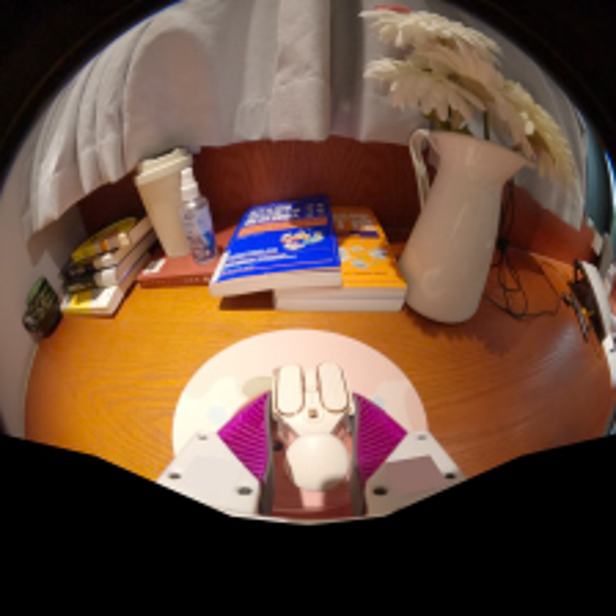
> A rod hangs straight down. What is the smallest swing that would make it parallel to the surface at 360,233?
roughly 89°
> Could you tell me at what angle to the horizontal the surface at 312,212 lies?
roughly 7°
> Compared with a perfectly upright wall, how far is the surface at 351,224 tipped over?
roughly 89°
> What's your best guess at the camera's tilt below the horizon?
roughly 46°
